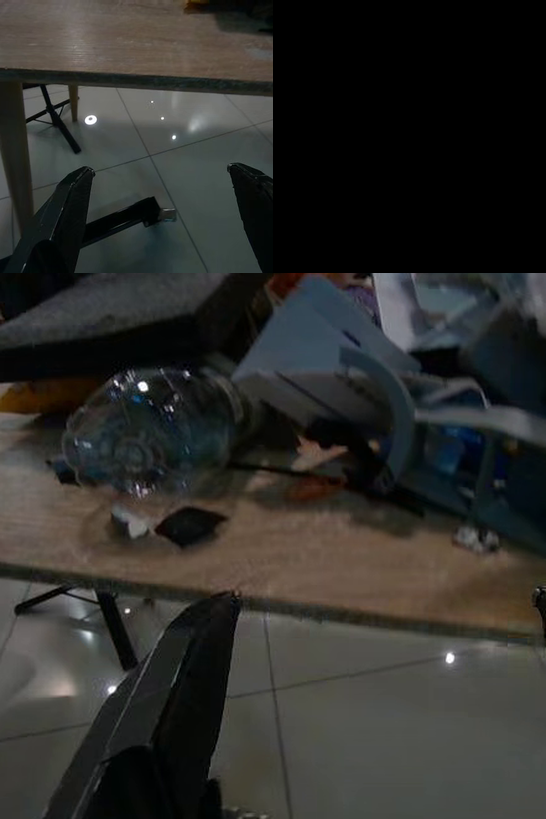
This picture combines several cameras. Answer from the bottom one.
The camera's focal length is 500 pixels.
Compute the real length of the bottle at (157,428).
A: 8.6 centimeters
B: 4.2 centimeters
A: 8.6 centimeters

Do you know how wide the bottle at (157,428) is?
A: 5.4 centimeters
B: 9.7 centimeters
A: 5.4 centimeters

